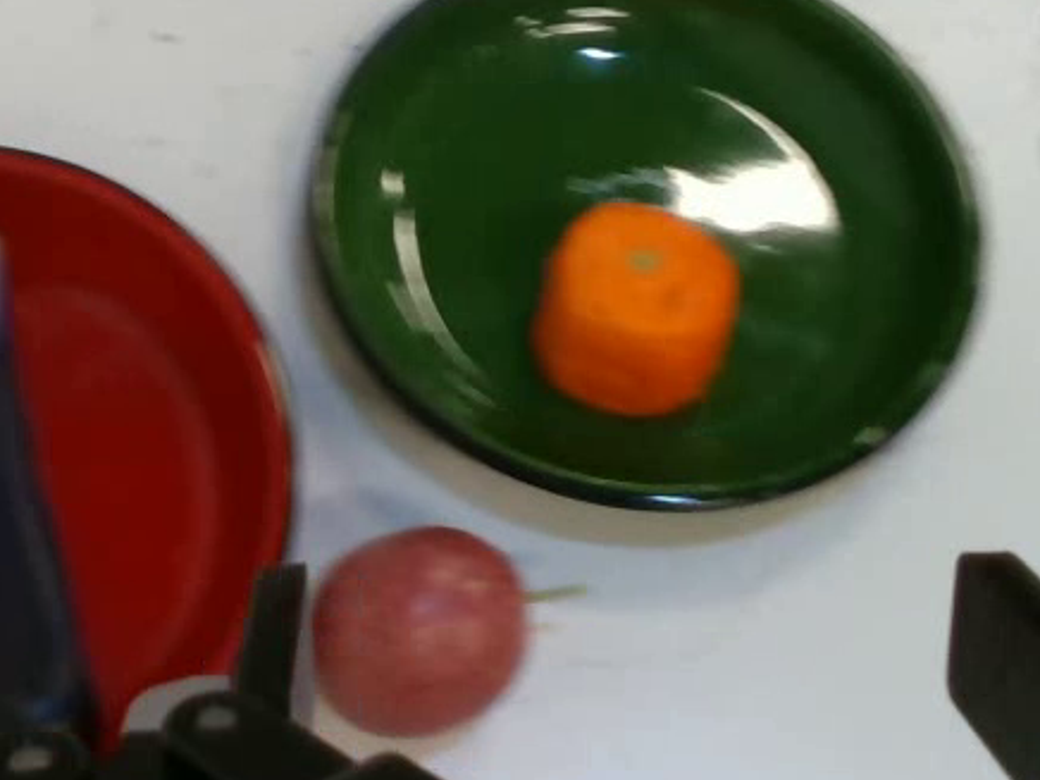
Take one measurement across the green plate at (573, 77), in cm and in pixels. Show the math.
True span ≈ 22.0 cm
Edge pixels: (316, 225), (976, 225)
Span in pixels = 976 - 316 = 660 px
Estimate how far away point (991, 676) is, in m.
0.160
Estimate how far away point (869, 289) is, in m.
0.499
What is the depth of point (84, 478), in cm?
47.4
